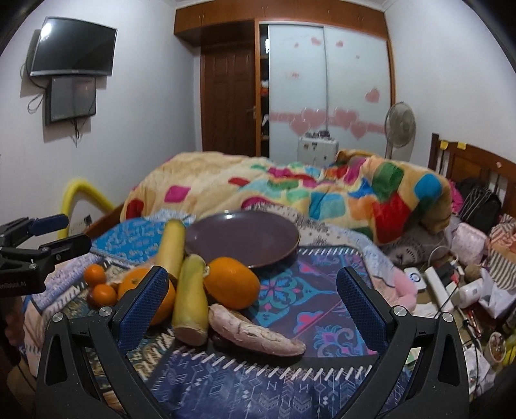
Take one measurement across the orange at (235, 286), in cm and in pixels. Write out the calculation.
True size ≈ 5.8 cm
Edges: (208, 268), (255, 300)
Size in pixels = √((255 - 208)² + (300 - 268)²) = 57 px
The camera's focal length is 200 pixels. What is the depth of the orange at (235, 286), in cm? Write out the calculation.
Depth = focal length × true size / size in pixels = 200 × 5.8 / 57 = 20.4 cm
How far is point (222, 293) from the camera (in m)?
0.185
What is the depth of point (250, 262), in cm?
28.0
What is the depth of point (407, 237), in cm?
49.8
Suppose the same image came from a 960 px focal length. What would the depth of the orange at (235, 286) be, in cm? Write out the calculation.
Depth = focal length × true size / size in pixels = 960 × 5.8 / 57 = 97.7 cm
